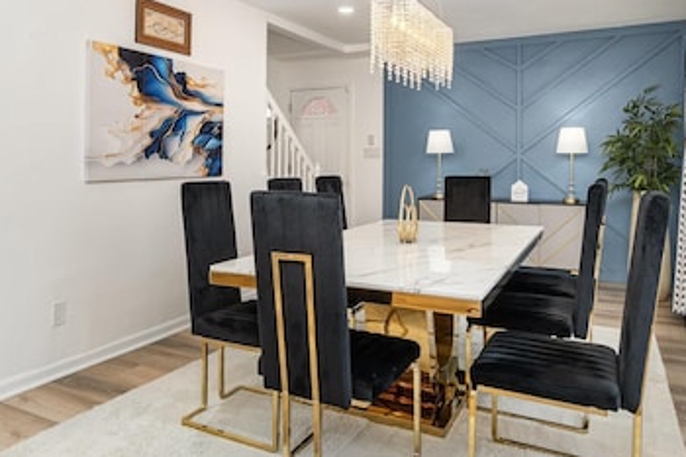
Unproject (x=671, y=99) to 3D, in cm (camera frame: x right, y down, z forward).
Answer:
(311, -125, 524)

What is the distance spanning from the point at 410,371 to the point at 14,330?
207 centimetres

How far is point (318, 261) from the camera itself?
1.79m

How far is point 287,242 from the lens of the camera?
6.00ft

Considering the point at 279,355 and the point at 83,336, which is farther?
the point at 83,336

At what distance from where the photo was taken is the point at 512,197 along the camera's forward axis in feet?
18.9

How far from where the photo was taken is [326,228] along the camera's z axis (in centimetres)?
176

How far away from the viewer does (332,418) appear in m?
2.75

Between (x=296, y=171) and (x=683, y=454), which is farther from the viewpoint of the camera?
(x=296, y=171)

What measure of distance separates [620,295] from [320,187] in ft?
9.54

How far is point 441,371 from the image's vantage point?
2.95 meters

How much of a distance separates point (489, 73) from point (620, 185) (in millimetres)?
1781

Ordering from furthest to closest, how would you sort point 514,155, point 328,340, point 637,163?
1. point 514,155
2. point 637,163
3. point 328,340

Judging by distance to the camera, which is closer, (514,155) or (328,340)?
(328,340)

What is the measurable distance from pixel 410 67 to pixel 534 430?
6.43ft

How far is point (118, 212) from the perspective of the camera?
3501 mm

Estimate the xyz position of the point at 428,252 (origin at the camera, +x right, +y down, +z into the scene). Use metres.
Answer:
(0.41, 0.10, 2.76)

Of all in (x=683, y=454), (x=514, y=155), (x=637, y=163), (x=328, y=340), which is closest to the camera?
(x=328, y=340)

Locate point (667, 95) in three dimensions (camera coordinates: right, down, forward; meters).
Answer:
(3.09, -1.29, 5.26)

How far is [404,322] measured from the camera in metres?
2.85

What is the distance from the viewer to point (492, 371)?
6.73 ft

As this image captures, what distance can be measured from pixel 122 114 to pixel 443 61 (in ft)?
6.74

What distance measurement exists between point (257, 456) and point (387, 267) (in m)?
0.94
